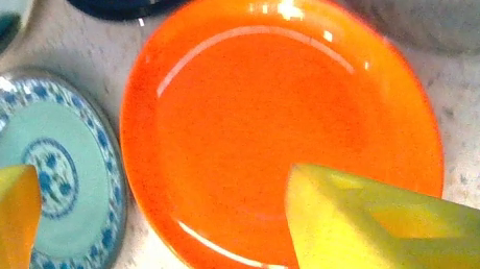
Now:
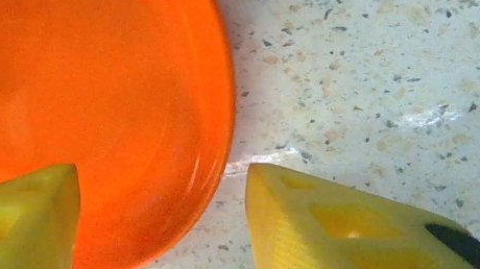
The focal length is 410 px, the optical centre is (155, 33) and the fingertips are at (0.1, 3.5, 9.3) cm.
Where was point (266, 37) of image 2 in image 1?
[465, 175]
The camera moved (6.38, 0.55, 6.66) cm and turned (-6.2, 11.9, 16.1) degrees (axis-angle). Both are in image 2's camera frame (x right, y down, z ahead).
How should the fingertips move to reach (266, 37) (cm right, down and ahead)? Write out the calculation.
In image 1: (465, 175)
Lens distortion: small
Without the rotation = (465, 175) rotated by (6.2, -11.9, -16.1) degrees = (361, 46)
Parallax in x = 361 − 266 = 95 px
Pixels from centre = 361 − 155 = 206 px
Depth = (focal length × move right − pixels from centre × move ahead) ÷ parallax = (410 × 6.38 − 206 × 6.66) ÷ 95 = (2615.8 − 1371.96) ÷ 95 = 1243.84 ÷ 95 = 13.1 cm
Right of the camera = (x − centre x) × depth ÷ focal length = (266 − 155) × 13.1 ÷ 410 = 3.5 cm
Down from the camera = (y − centre y) × depth ÷ focal length = (37 − 33) × 13.1 ÷ 410 = 0.1 cm
Offset = (right, down, depth) − fingertips = (3.5, 0.1, 13.1) − (0.1, 3.5, 9.3) = (3.4, -3.4, 3.8) cm
Between the fingers? no
